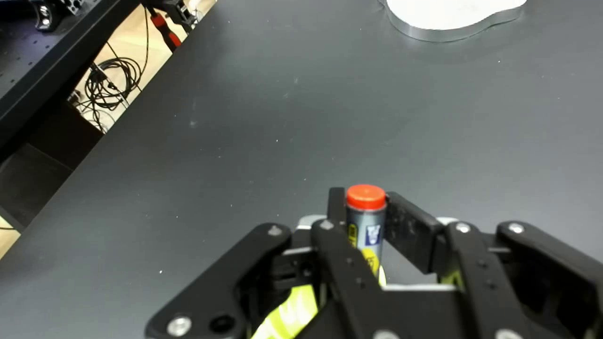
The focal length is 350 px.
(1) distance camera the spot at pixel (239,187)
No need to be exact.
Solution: Roughly 39 cm.
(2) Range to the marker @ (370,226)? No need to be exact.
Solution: Its depth is about 15 cm.
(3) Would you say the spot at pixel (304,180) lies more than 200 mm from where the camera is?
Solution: Yes.
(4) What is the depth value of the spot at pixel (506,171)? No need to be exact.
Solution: Roughly 33 cm.
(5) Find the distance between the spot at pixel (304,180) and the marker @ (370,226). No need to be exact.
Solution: Straight line: 22 cm.
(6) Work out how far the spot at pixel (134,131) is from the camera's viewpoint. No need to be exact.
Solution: 47 cm, roughly.
